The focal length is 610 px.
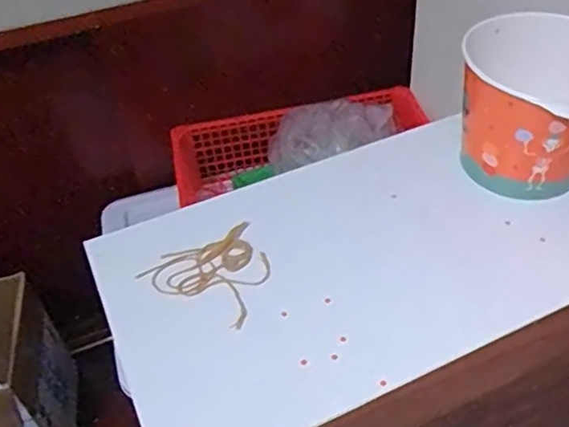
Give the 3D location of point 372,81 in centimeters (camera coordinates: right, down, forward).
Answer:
(18.7, -27.9, 128.9)

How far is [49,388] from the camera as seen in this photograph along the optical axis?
1.155 meters

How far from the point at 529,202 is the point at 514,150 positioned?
2.84 inches

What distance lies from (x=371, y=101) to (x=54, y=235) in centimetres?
68.3

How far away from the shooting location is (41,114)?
3.427 feet

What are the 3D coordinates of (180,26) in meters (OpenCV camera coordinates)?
(-0.170, -0.306, 1.008)

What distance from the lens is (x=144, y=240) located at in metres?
0.598

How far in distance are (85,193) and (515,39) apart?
0.901 meters

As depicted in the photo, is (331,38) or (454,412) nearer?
(454,412)

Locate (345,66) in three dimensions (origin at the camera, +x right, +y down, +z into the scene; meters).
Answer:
(0.126, -0.303, 1.255)

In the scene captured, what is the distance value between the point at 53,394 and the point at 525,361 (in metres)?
0.941

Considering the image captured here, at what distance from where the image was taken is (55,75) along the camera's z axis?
3.186ft

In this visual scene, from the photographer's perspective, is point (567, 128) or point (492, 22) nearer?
point (567, 128)

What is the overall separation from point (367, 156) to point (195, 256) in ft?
0.745

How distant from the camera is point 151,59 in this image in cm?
105.5

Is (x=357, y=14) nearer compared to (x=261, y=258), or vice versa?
(x=261, y=258)

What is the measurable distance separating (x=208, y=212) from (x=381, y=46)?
768mm

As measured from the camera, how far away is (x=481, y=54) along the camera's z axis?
660 millimetres

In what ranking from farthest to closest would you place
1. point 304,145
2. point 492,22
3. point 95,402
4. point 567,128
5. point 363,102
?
point 95,402 > point 363,102 > point 304,145 > point 492,22 > point 567,128

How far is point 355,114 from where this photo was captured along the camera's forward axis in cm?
106.2

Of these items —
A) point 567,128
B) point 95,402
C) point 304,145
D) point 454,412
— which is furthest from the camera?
point 95,402

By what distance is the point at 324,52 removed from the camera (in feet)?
3.994

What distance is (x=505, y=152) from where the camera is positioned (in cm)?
59.8
